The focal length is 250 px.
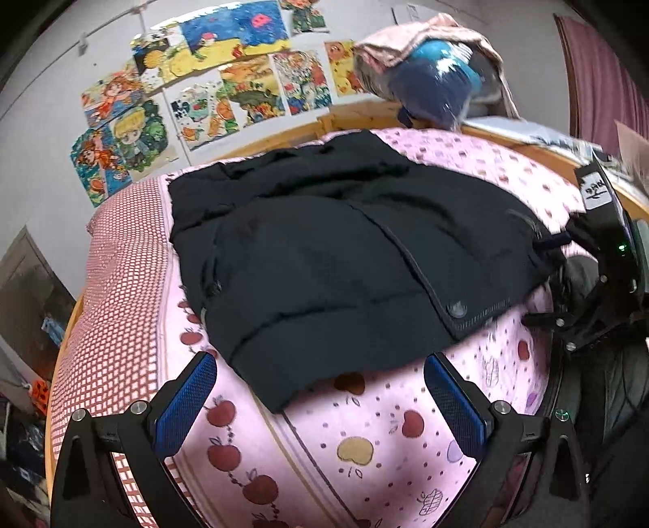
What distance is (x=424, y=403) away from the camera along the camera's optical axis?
0.135 meters

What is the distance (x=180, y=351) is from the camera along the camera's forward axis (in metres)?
0.159

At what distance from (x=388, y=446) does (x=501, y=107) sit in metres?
1.170

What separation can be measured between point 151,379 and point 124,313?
129 millimetres

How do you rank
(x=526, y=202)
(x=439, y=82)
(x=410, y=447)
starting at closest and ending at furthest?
(x=410, y=447), (x=526, y=202), (x=439, y=82)

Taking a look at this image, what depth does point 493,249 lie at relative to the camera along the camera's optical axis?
164 millimetres

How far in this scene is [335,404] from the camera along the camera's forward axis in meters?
0.137

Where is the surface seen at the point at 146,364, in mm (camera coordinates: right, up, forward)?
(-139, -66, 157)

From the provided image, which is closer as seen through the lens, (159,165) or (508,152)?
(508,152)

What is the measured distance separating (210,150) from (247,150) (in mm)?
177

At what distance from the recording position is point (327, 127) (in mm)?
1092

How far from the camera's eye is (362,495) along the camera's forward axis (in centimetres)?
9.7

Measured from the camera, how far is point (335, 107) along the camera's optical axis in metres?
1.042

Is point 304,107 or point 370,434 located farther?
point 304,107

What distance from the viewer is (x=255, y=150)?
102.4cm

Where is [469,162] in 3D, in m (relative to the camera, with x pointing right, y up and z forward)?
(0.293, 0.235, 0.388)

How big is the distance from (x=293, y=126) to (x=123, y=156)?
845mm

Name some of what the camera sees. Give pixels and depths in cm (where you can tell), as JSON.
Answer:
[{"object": "bed", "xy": [365, 447], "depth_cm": 11.8}, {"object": "black padded jacket", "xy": [325, 248]}]
